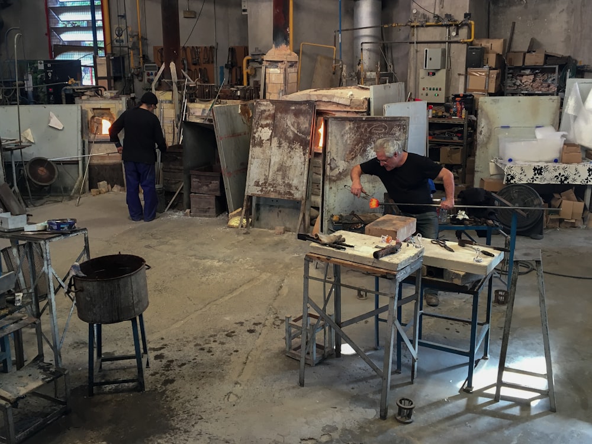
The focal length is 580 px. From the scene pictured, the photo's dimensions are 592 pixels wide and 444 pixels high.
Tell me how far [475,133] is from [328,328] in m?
5.95

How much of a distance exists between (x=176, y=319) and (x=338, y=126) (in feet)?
9.53

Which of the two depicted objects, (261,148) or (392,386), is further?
(261,148)

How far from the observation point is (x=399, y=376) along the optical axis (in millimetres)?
4090

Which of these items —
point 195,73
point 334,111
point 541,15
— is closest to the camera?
point 334,111

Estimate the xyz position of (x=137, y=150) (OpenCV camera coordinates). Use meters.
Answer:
(-2.15, -0.96, 7.79)

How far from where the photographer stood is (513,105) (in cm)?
815

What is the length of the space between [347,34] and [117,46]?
17.7ft

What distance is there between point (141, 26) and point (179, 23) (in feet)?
4.16

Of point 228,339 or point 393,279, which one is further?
point 228,339

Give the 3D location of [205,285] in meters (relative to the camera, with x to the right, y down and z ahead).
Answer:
(-0.90, 0.64, 5.75)

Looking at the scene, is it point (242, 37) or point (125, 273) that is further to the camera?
point (242, 37)

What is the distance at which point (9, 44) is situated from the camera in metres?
14.0

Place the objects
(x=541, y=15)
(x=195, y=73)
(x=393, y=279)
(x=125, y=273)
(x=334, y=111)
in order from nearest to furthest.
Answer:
(x=393, y=279) < (x=125, y=273) < (x=334, y=111) < (x=541, y=15) < (x=195, y=73)

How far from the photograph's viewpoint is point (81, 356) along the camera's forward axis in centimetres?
438

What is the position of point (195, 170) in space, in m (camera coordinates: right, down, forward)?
(-1.46, -0.75, 8.36)

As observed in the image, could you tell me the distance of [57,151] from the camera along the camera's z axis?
9523 mm

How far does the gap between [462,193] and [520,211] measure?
1.26 meters

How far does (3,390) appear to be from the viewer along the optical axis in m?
3.35

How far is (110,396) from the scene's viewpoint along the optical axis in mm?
3832

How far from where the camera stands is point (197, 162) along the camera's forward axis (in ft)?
28.3

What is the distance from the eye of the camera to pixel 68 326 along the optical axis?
4879mm

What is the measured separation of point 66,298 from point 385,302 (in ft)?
10.0
